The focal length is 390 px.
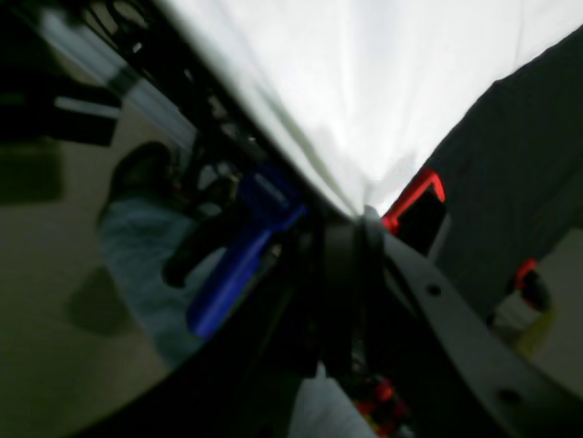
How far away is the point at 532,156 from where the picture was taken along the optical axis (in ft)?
0.96

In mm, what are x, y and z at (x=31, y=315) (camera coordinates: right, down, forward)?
(-489, 186, 823)

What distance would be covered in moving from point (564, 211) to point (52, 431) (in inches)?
46.60

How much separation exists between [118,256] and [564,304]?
5.860ft

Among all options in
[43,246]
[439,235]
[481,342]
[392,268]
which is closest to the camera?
[481,342]

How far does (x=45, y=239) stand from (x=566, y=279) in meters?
1.95

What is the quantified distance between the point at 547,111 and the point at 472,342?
0.916 feet

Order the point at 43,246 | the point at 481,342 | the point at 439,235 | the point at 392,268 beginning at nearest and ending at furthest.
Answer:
the point at 481,342, the point at 392,268, the point at 439,235, the point at 43,246

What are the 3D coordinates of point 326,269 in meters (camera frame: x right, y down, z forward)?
(0.009, 0.012, 0.094)

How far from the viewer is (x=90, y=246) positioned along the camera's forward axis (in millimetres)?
814

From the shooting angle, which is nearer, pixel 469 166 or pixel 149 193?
pixel 469 166

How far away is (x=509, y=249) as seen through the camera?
38.5cm

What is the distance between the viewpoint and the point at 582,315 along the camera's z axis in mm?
1525

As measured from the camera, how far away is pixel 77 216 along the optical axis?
773mm

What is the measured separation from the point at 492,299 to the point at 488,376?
460 mm

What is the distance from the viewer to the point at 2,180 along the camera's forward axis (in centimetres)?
68.6

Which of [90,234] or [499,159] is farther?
[90,234]

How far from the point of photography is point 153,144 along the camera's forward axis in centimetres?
78.3

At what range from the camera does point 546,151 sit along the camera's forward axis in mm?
304

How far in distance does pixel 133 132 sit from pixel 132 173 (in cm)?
7.8

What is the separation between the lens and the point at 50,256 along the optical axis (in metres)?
0.78

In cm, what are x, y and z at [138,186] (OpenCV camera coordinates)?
(-28.7, -6.2, 80.8)
